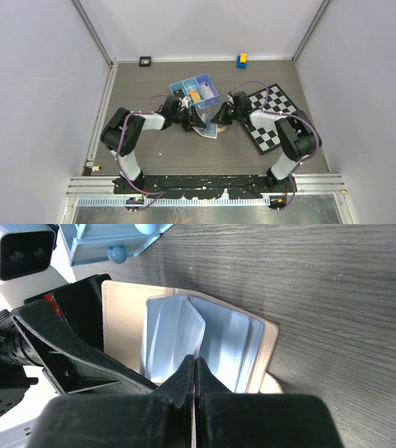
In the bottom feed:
The left-right offset of the card holder at (122, 317) with respect to the end effector is six centimetres to the left.
Ignoring sideways offset, the card holder at (122, 317) is ahead of the fingertips along the approach axis by four centimetres.
